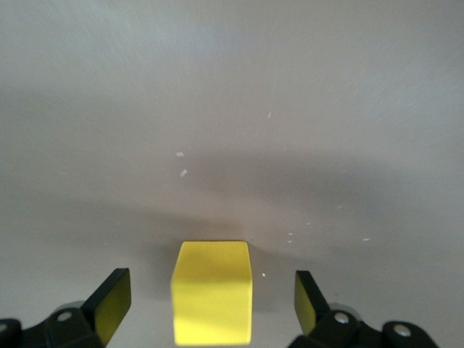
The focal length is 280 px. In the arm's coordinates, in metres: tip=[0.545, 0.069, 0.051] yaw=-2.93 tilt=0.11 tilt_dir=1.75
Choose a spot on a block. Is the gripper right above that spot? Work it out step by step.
Block: at (212, 289)
Going straight down, the gripper lands at: (215, 273)
Error right in the image ≈ -0.002 m
Error up in the image ≈ -0.006 m
Image right, in the arm's axes = (cos(yaw), sin(yaw)) = (cos(-2.93), sin(-2.93)) = (-0.978, -0.210)
Image up, in the arm's axes = (-sin(yaw), cos(yaw)) = (0.210, -0.978)
Move = error right × image right + error up × image up = -0.002 × (-0.978, -0.210) + (-0.006) × (0.210, -0.978) = (0.001, 0.006) m
New position = tip + move = (0.545, 0.069) + (0.001, 0.006) = (0.546, 0.075) m
Length of the move = √(0.001² + 0.006²) = 0.006 m
Lined up (within 0.02 m)? 0.006 < 0.02, so yes
